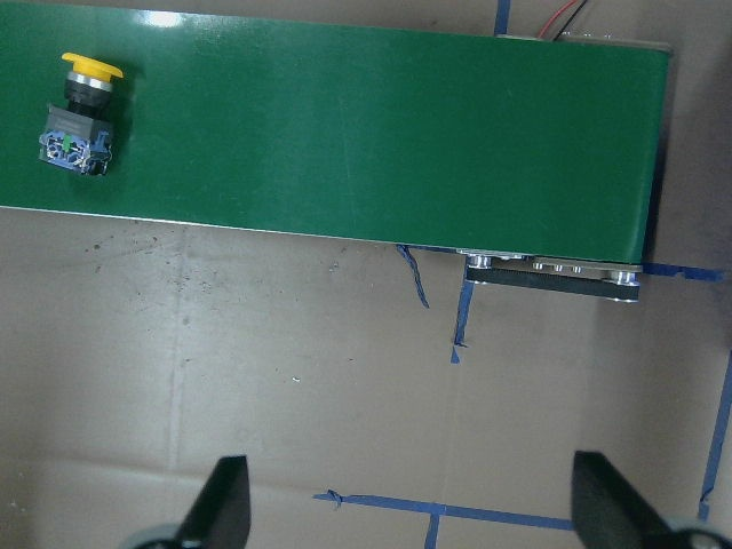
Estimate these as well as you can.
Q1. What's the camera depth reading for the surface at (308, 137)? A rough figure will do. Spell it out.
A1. Thirty-eight centimetres.

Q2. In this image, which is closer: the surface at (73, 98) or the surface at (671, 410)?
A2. The surface at (73, 98).

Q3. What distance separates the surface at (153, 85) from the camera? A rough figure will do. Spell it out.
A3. Thirty-nine centimetres.

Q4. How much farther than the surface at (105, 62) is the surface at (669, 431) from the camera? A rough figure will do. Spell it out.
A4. Eight centimetres.

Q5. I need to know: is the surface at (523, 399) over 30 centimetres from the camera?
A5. Yes.

